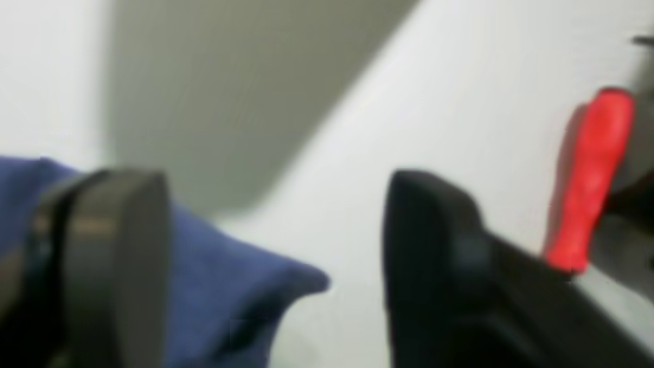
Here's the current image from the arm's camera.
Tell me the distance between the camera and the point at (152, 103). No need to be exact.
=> 19 centimetres
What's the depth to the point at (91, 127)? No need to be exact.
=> 19 centimetres
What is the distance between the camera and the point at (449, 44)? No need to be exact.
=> 20 centimetres
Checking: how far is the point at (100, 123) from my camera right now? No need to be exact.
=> 19 centimetres
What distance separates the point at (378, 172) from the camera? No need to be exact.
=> 19 centimetres
